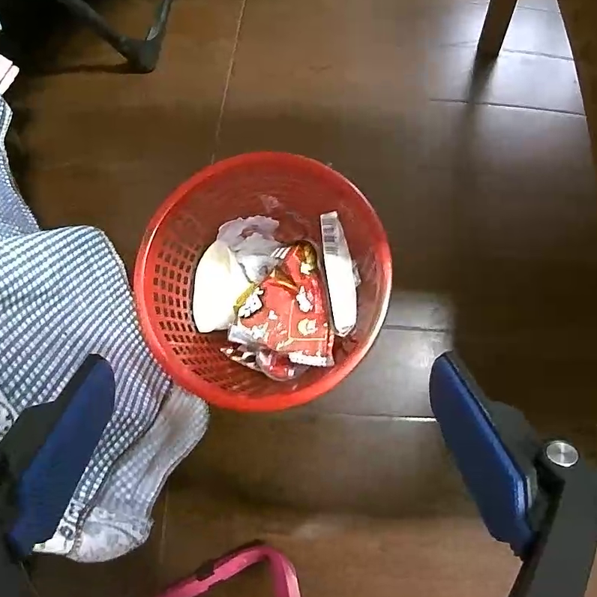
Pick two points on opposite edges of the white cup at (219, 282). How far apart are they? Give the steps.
Physical span: about 8.2 cm
Edges: (198, 330), (232, 254)
Span in pixels = sqrt((232 - 198)^2 + (330 - 254)^2) = 83 px
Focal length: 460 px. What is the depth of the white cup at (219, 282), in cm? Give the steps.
Distance from the camera = focal length * physical span / span in pixels = 460 * 8.2 / 83 = 45.4 cm
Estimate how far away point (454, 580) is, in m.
0.40
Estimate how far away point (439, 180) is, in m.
0.55
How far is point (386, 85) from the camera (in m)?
0.59
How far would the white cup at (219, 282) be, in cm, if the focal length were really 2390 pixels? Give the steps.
Distance from the camera = focal length * physical span / span in pixels = 2390 * 8.2 / 83 = 236.1 cm
